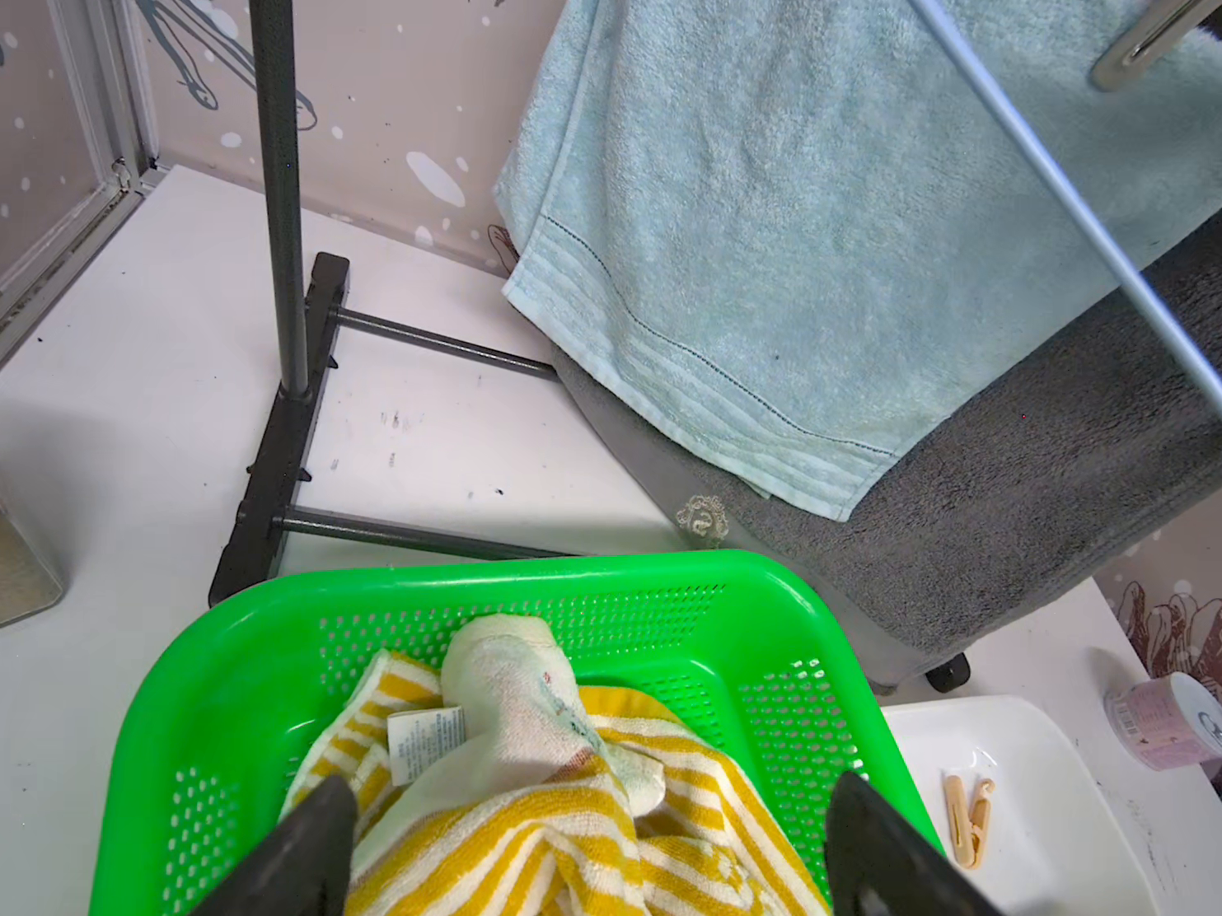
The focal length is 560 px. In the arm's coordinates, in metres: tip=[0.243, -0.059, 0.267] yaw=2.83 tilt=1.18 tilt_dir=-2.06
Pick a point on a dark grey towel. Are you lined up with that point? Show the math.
Dark grey towel: pixel (1088, 444)
Going straight down, the gripper lands at: (427, 886)
Gap right in the picture ≈ 0.289 m
Gap up in the picture ≈ 0.177 m
Picture right, in the arm's axes = (cos(yaw), sin(yaw)) = (cos(2.83), sin(2.83)) = (-0.952, 0.307)
Picture up, in the arm's axes = (-sin(yaw), cos(yaw)) = (-0.307, -0.952)
Move = gap right · picture right + gap up · picture up = 0.289 · (-0.952, 0.307) + 0.177 · (-0.307, -0.952) = (-0.329, -0.080) m
Target = tip + move = (0.243, -0.059) + (-0.329, -0.080) = (-0.086, -0.139) m
Length of the move = √((-0.329)² + (-0.080)²) = 0.339 m
Lined up (within 0.02 m)? 0.339 ≥ 0.02, so no
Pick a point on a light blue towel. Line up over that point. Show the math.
Light blue towel: pixel (802, 252)
Going straight down, the gripper lands at: (427, 886)
Gap right in the picture ≈ 0.131 m
Gap up in the picture ≈ 0.260 m
Picture right, in the arm's axes = (cos(yaw), sin(yaw)) = (cos(2.83), sin(2.83)) = (-0.952, 0.307)
Picture up, in the arm's axes = (-sin(yaw), cos(yaw)) = (-0.307, -0.952)
Move = gap right · picture right + gap up · picture up = 0.131 · (-0.952, 0.307) + 0.260 · (-0.307, -0.952) = (-0.205, -0.207) m
Target = tip + move = (0.243, -0.059) + (-0.205, -0.207) = (0.038, -0.266) m
Length of the move = √((-0.205)² + (-0.207)²) = 0.291 m
Lined up before moving (within 0.02 m)? 0.291 ≥ 0.02, so no
